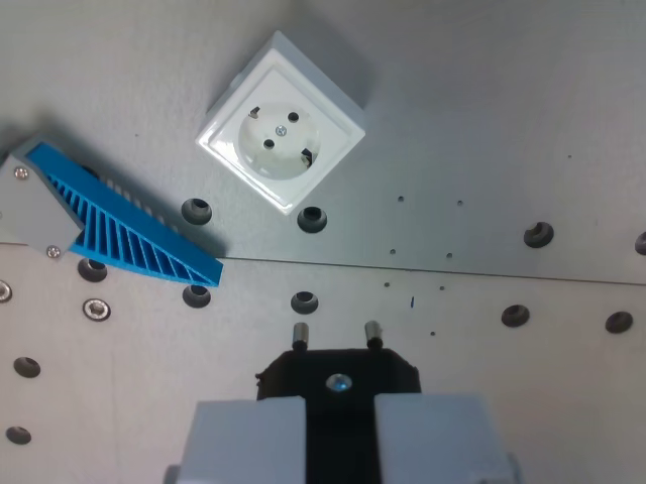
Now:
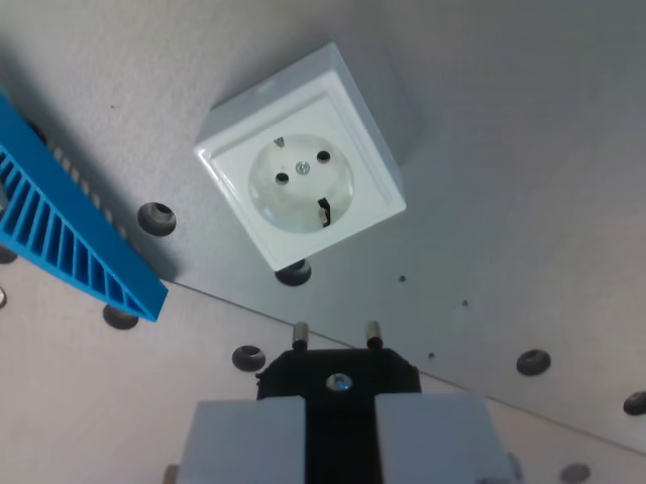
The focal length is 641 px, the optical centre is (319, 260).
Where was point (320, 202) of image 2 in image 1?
[303, 152]
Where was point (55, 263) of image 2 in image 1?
[131, 262]
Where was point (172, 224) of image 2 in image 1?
[209, 213]
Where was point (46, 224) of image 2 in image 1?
[116, 234]
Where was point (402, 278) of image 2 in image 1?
[400, 198]
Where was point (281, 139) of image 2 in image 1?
[253, 112]
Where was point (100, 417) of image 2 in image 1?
[208, 385]
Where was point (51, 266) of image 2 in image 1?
[130, 265]
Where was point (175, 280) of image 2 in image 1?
[226, 256]
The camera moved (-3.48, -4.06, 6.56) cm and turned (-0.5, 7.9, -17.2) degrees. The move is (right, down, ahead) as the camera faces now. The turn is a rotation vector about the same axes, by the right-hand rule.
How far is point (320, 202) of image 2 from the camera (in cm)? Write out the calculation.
Match in image 1: (303, 152)
Lens distortion: small
Without the rotation = (303, 152) rotated by (0.5, -7.9, 17.2) degrees = (249, 132)
Shift in x = 249 - 320 = -71 px
Pixels from centre = 249 - 319 = -70 px
Depth = (focal length · move right - pixels from centre · move ahead) / shift = (641 · (-3.48) - (-70) · 6.56) / (-71) = (-2230.68 - (-459.2)) / (-71) = -1771.48 / (-71) = 25.0 cm
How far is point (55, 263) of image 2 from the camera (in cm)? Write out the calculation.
Match in image 1: (131, 262)
Lens distortion: small
Without the rotation = (131, 262) rotated by (0.5, -7.9, 17.2) degrees = (41, 184)
Shift in y = 184 - 263 = -79 px
Pixels from centre = 184 - 260 = -76 px
Depth = (focal length · move down - pixels from centre · move ahead) / shift = (641 · (-4.06) - (-76) · 6.56) / (-79) = (-2602.46 - (-498.56)) / (-79) = -2103.9 / (-79) = 26.6 cm
